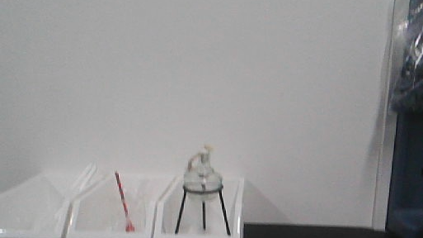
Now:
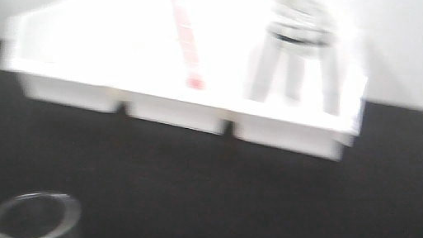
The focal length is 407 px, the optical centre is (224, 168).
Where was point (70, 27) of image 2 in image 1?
[29, 201]
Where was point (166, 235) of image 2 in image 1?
out of view
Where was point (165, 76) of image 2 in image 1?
[106, 227]
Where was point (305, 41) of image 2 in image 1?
[202, 191]
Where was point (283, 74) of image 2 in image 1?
[194, 214]
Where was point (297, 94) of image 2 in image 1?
[206, 227]
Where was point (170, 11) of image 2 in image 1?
[107, 180]
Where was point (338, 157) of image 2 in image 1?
out of view
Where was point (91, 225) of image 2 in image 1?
out of view
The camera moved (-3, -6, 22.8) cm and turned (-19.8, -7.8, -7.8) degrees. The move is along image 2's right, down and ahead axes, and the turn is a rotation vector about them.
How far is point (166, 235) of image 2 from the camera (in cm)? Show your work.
In image 1: out of view, so can't triangulate
Depth by eye ≈ 40.3 cm
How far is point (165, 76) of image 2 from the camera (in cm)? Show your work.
In image 1: (106, 227)
Lens distortion: small
Without the rotation = (106, 227) rotated by (19.8, 7.8, 7.8) degrees = (166, 73)
Shift in y = 73 − 76 = -3 px, too small to triangulate
Depth by eye ≈ 64.2 cm
